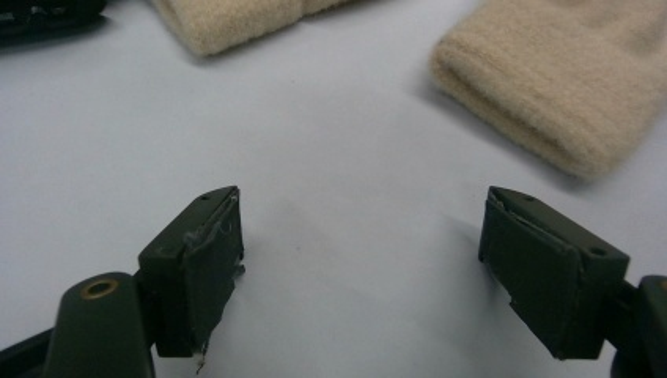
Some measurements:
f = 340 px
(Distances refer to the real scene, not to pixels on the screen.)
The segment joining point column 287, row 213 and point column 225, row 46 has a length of eight centimetres.
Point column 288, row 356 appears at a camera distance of nine centimetres.
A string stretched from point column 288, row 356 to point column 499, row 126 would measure eleven centimetres.
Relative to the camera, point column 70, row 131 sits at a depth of thirteen centimetres.
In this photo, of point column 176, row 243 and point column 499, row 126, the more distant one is point column 499, row 126.
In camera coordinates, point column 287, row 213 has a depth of eleven centimetres.
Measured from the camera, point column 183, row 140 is thirteen centimetres away.
